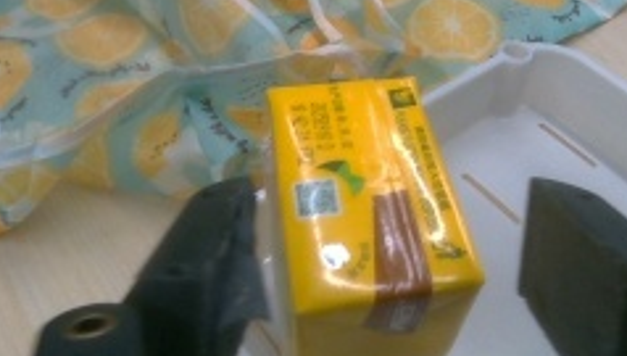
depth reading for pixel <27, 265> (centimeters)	24.5
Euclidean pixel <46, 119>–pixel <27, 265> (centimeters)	8.2
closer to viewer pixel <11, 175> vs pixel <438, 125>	pixel <11, 175>
